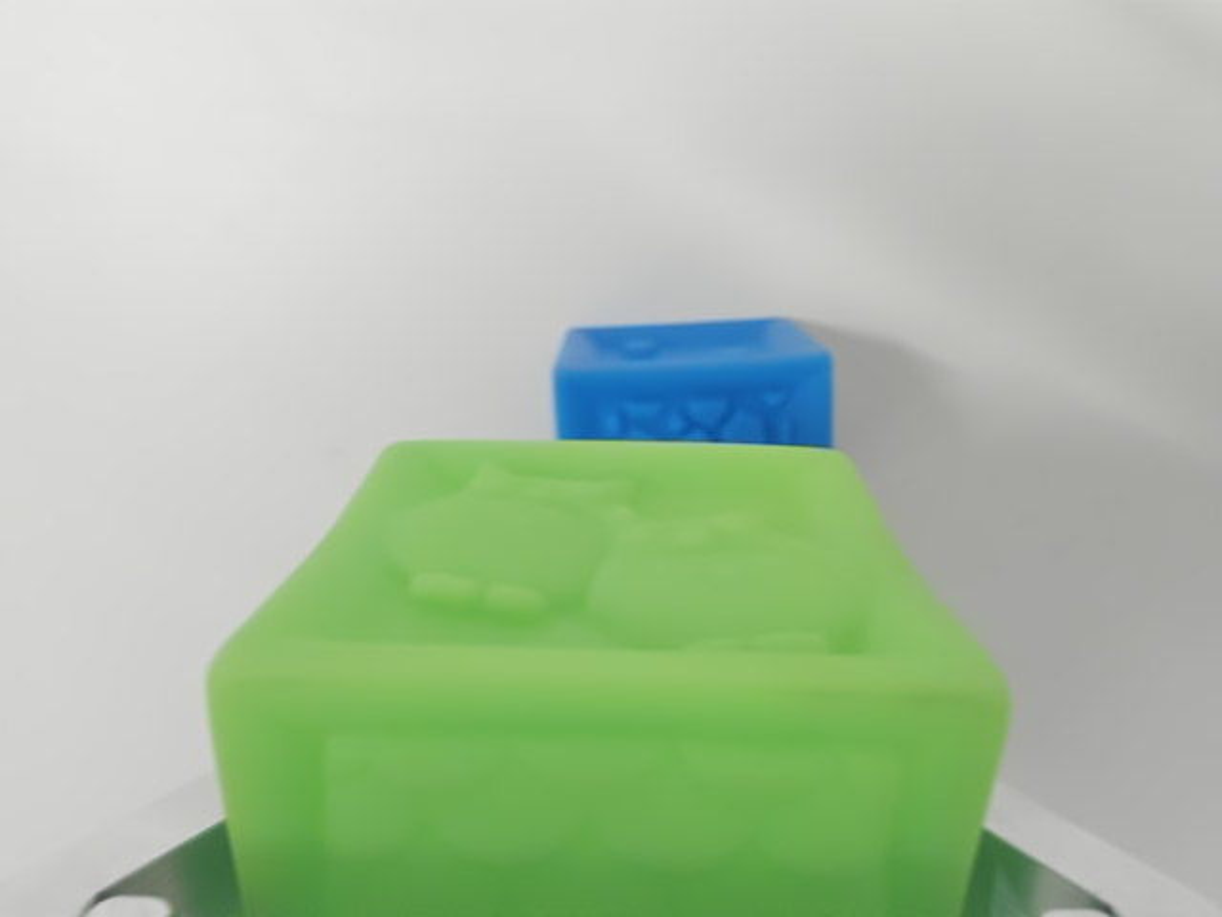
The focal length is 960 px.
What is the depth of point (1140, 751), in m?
0.264
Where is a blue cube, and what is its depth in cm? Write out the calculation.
Location: (701, 381)
Edges: (554, 375), (831, 383)
Span in the image = sqrt((831 - 554)^2 + (383 - 375)^2) = 277 px
Real span ≈ 5.3 cm
Depth = focal length * real span / span in the image = 960 * 5.3 / 277 = 18.4 cm
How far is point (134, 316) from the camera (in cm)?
23.2
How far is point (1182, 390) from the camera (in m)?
0.237
